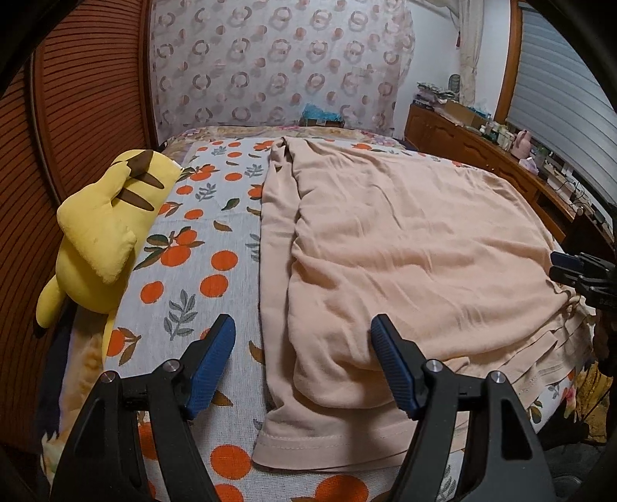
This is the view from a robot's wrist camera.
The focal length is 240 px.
**Question:** Can you estimate how far point (422, 345) is from the orange-print bedsheet seen at (192, 247), in metres?
**Answer:** 0.174

**Question:** Of point (383, 449) and the orange-print bedsheet seen at (192, 247), which lies nearer to the camera?
**Answer:** point (383, 449)

**Question:** Between point (293, 220) and the peach garment seen at (405, 247), what's closest to the camera?
**Answer:** peach garment seen at (405, 247)

**Question:** Camera distance of point (422, 345), in metres?
**Answer:** 0.113

**Question:** What distance separates point (384, 173) from the camera, in metres?
**Answer:** 0.260

